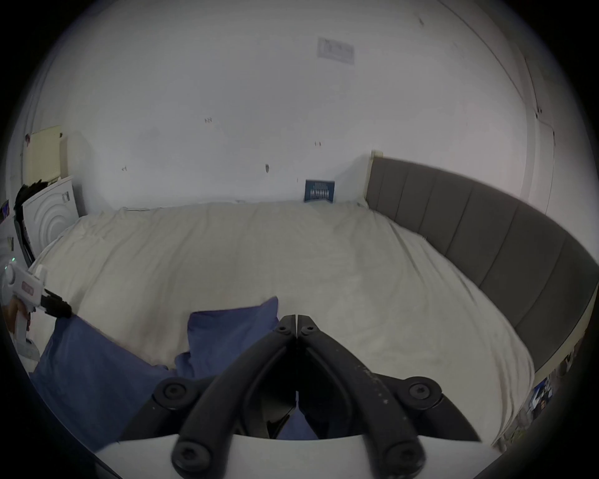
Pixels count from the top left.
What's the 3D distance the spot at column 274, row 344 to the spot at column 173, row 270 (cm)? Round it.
42 cm

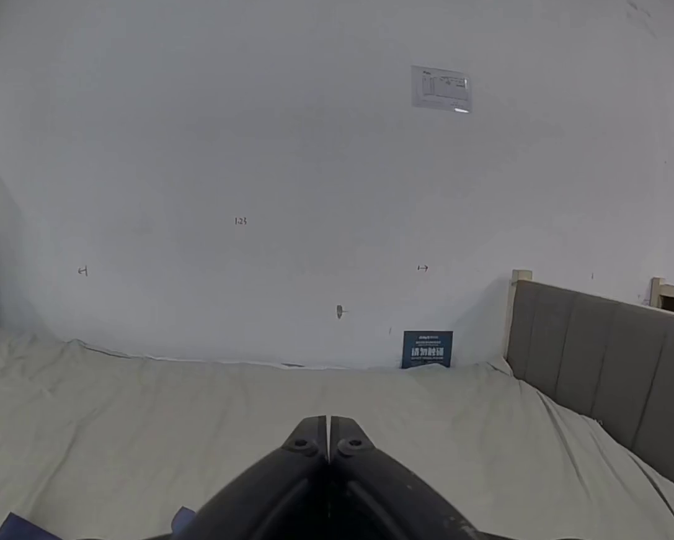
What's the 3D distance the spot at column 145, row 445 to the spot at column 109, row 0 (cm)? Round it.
171 cm

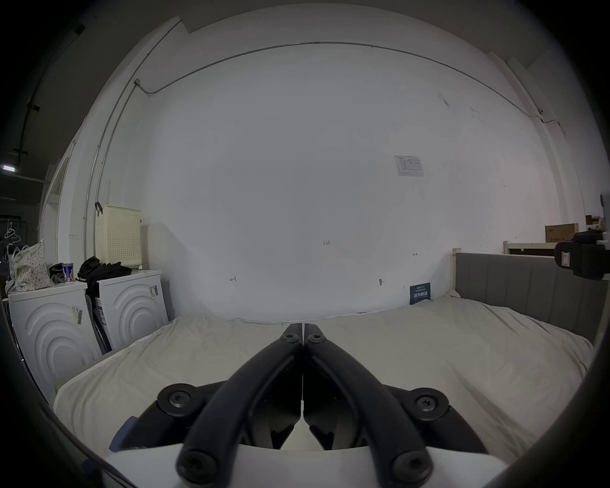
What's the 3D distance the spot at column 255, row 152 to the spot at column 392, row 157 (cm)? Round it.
99 cm

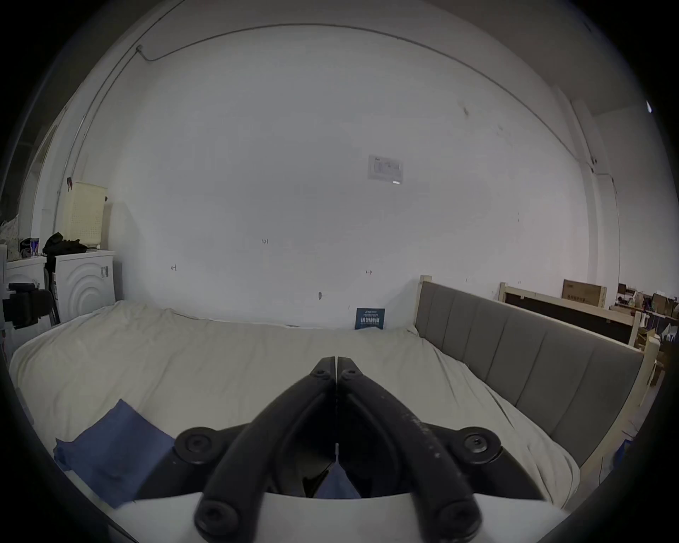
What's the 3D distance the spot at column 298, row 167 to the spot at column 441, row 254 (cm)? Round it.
106 cm

